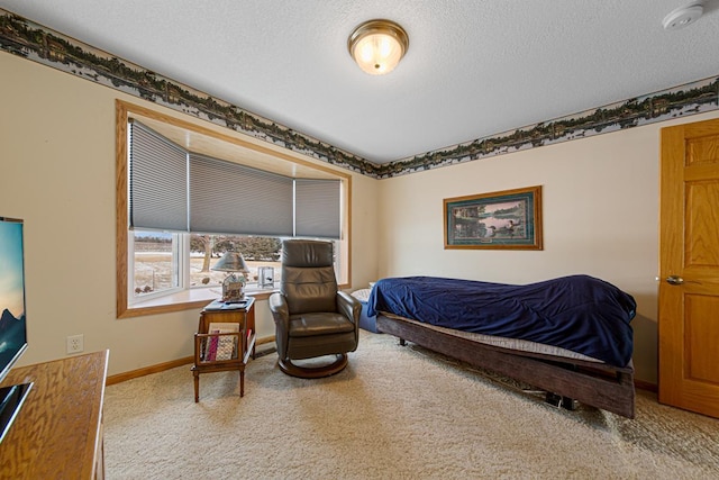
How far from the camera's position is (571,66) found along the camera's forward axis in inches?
76.9

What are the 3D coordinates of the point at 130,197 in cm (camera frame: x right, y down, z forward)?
(-185, -35, 211)

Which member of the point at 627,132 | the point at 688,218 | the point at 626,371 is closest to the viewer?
the point at 626,371

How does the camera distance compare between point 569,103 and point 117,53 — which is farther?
point 569,103

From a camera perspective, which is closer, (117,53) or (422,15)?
(422,15)

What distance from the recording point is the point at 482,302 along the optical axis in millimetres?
2082

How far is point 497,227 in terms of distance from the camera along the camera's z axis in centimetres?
311

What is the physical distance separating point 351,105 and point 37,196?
95.3 inches

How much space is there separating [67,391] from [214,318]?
43.7 inches

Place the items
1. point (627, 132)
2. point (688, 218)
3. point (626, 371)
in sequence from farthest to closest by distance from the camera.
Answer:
1. point (627, 132)
2. point (688, 218)
3. point (626, 371)

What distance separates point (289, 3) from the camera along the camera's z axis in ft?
4.84

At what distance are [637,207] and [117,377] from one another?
4529 millimetres

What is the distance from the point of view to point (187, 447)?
4.66 ft

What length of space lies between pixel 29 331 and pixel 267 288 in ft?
5.98

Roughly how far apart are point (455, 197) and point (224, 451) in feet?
11.0

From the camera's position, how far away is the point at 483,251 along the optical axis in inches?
127

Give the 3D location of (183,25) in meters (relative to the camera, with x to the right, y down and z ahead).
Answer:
(-1.10, -1.35, 1.63)

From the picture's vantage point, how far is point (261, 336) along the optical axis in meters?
2.93

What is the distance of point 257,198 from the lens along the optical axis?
319 cm

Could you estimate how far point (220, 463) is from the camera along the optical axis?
133 centimetres

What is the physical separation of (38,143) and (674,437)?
14.4 feet

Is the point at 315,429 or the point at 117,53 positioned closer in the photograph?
the point at 315,429

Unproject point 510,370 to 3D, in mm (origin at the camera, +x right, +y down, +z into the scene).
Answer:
(1117, 963, 1923)
